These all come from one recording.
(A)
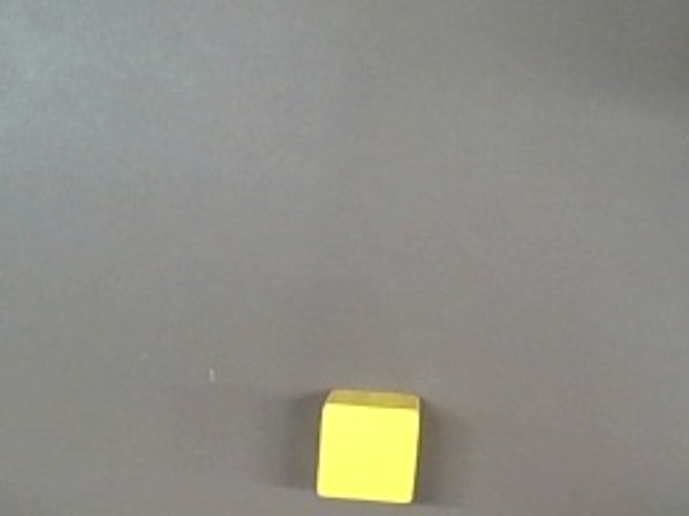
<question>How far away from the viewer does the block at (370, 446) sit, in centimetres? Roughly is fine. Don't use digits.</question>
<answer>Fifty-one centimetres.</answer>
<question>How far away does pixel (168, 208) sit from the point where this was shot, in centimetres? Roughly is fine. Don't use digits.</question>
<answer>Fifty-seven centimetres.</answer>
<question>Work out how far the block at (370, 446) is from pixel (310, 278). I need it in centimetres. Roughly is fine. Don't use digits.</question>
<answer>Ten centimetres.</answer>
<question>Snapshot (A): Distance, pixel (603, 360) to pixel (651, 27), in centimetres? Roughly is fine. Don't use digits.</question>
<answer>Eighteen centimetres.</answer>
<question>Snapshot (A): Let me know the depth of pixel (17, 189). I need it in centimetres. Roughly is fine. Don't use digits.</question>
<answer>Fifty-seven centimetres.</answer>
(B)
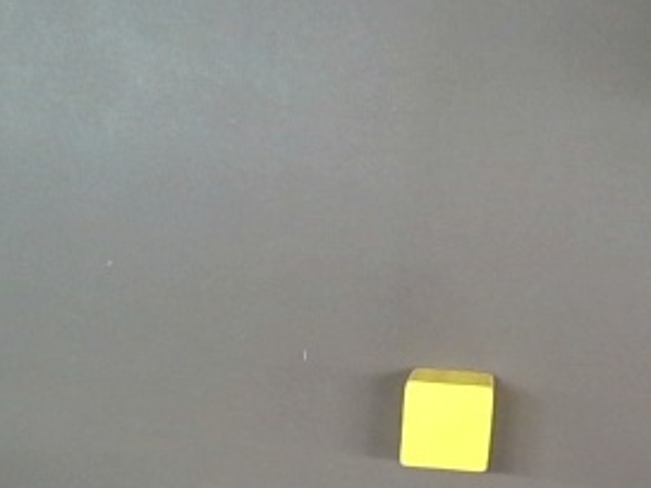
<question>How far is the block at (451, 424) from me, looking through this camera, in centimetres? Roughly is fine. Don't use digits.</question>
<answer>Fifty centimetres.</answer>
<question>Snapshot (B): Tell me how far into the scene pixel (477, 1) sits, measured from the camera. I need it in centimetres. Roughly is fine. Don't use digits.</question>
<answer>Fifty-five centimetres.</answer>
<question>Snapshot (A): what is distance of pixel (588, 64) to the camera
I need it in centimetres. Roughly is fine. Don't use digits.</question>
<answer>Fifty-five centimetres.</answer>
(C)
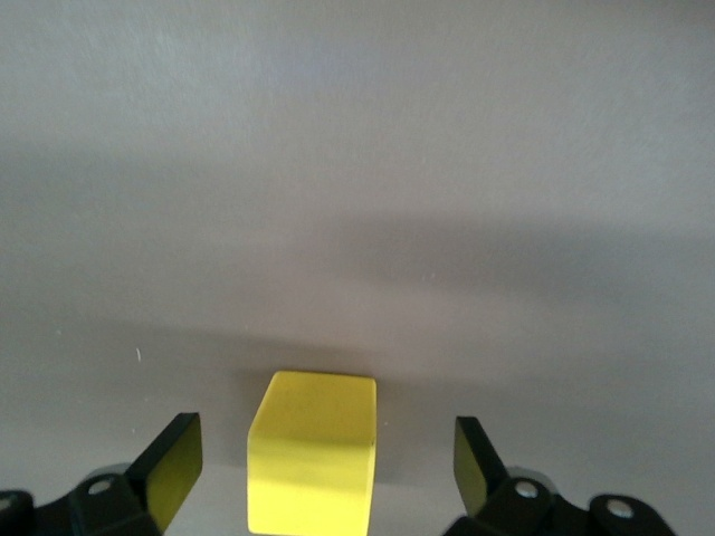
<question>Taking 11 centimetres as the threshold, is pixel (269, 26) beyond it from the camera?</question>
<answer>Yes.</answer>
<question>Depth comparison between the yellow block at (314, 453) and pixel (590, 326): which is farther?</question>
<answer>Pixel (590, 326).</answer>
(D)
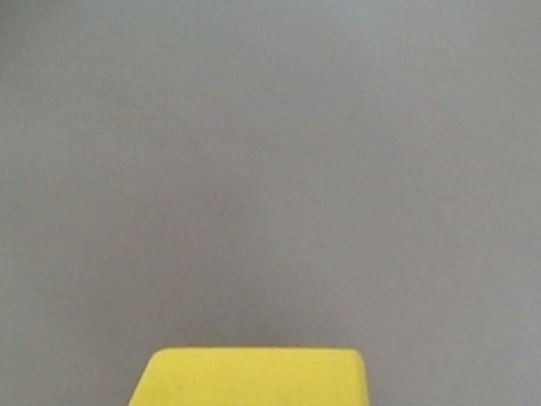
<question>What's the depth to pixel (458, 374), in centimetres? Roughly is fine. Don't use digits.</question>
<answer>Forty-two centimetres.</answer>
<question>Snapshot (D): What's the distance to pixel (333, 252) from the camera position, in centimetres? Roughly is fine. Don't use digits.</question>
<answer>Forty-one centimetres.</answer>
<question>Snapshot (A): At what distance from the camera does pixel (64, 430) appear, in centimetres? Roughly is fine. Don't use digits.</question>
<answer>Fifty-eight centimetres.</answer>
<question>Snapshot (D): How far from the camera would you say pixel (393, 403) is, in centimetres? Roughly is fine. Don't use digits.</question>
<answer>Forty-three centimetres.</answer>
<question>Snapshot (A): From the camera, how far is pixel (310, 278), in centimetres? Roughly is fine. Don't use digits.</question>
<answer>Fifty-six centimetres.</answer>
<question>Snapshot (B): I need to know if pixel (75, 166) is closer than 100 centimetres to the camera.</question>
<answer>Yes.</answer>
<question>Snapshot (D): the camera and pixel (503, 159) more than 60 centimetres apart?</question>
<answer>No.</answer>
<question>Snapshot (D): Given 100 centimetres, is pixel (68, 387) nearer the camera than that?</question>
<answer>Yes.</answer>
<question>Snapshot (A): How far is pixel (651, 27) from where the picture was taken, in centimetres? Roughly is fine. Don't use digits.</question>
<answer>Fifty-four centimetres.</answer>
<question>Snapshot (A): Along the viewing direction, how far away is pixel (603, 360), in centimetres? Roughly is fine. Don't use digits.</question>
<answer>Fifty-five centimetres.</answer>
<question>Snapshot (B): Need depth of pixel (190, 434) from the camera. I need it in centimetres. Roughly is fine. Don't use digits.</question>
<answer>Fifty-nine centimetres.</answer>
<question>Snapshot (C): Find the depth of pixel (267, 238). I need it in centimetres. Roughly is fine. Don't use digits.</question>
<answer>Nineteen centimetres.</answer>
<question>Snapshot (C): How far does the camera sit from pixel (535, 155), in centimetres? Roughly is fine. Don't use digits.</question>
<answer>Eighteen centimetres.</answer>
